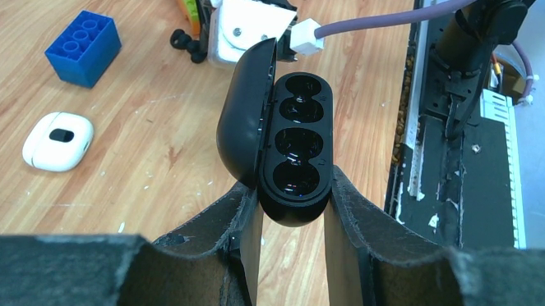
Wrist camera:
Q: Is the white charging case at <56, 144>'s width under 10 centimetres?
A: Yes.
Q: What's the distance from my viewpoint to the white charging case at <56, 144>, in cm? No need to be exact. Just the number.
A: 29
